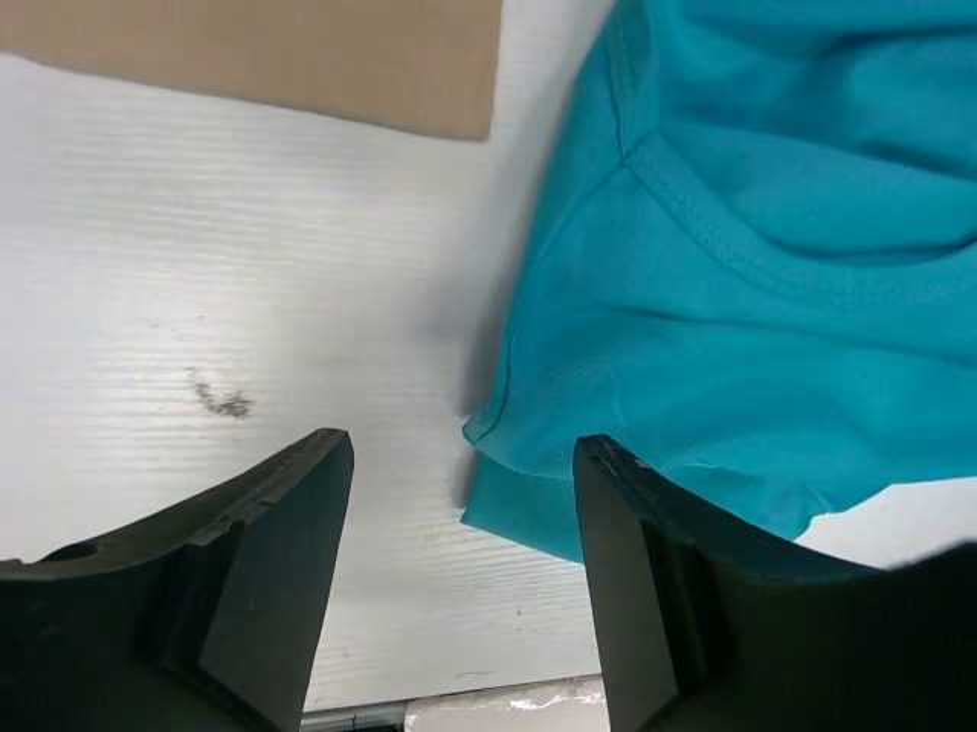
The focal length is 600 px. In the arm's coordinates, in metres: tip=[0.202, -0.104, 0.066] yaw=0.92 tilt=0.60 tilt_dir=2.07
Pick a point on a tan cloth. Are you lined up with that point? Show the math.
Tan cloth: at (408, 64)
Going straight down, the gripper lands at: (419, 367)
Error right in the image ≈ -0.001 m
Error up in the image ≈ 0.094 m
Image right, in the arm's axes = (cos(yaw), sin(yaw)) = (cos(0.92), sin(0.92)) = (0.606, 0.796)
Image up, in the arm's axes = (-sin(yaw), cos(yaw)) = (-0.796, 0.606)
Move = error right × image right + error up × image up = -0.001 × (0.606, 0.796) + 0.094 × (-0.796, 0.606) = (-0.075, 0.056) m
Goal = tip + move = (0.202, -0.104) + (-0.075, 0.056) = (0.127, -0.048) m
Distance to move = √((-0.075)² + 0.056²) = 0.094 m
Lined up (within 0.02 m)? 0.094 ≥ 0.02, so no
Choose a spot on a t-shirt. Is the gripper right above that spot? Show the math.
T-shirt: at (744, 301)
Going straight down, the gripper lands at: (419, 367)
Error right in the image ≈ 0.097 m
Error up in the image ≈ 0.026 m
Image right, in the arm's axes = (cos(yaw), sin(yaw)) = (cos(0.92), sin(0.92)) = (0.606, 0.796)
Image up, in the arm's axes = (-sin(yaw), cos(yaw)) = (-0.796, 0.606)
Move = error right × image right + error up × image up = 0.097 × (0.606, 0.796) + 0.026 × (-0.796, 0.606) = (0.038, 0.093) m
Goal = tip + move = (0.202, -0.104) + (0.038, 0.093) = (0.240, -0.011) m
Distance to move = √(0.038² + 0.093²) = 0.100 m
Lined up (within 0.02 m)? 0.100 ≥ 0.02, so no
